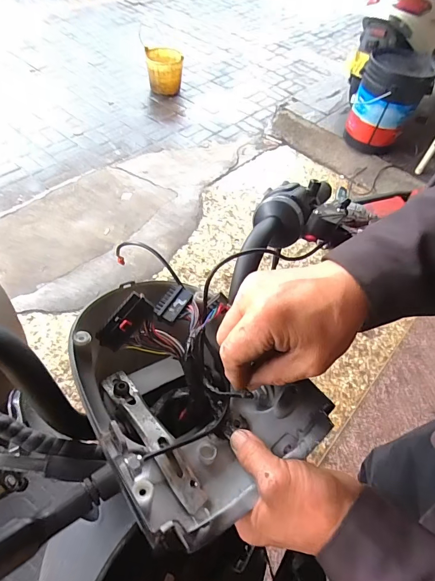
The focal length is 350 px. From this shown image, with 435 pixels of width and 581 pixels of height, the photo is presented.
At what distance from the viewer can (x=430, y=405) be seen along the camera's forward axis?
131.8 centimetres

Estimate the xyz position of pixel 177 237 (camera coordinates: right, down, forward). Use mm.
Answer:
(-196, -262, 1728)

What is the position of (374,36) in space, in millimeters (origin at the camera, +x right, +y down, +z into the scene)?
(977, -1576, 2176)

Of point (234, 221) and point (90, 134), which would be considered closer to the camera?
point (234, 221)

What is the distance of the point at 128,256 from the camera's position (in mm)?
1601

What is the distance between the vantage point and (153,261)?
5.292 ft

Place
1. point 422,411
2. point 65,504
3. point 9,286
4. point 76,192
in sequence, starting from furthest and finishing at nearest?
point 76,192
point 9,286
point 422,411
point 65,504

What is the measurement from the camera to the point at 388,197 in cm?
188.9

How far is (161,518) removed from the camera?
0.787ft

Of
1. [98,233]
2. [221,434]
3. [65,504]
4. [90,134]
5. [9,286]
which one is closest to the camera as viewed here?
[65,504]

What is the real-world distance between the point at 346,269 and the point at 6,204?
2.23 meters

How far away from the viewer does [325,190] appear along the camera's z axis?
527 mm

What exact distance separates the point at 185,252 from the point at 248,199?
54.3 centimetres

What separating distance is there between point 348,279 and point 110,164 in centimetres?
232.1

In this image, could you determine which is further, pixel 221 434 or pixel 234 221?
pixel 234 221

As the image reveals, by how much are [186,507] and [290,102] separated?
2.85 m

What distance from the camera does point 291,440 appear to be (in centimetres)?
29.0

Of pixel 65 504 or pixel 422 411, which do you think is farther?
pixel 422 411

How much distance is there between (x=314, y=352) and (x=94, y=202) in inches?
76.20

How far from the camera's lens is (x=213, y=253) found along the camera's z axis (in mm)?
1691

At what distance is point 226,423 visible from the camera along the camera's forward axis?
0.990 ft

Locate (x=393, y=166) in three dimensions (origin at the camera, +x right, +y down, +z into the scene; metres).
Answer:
(1.102, -0.772, 2.192)

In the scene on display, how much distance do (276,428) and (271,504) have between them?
0.07 m
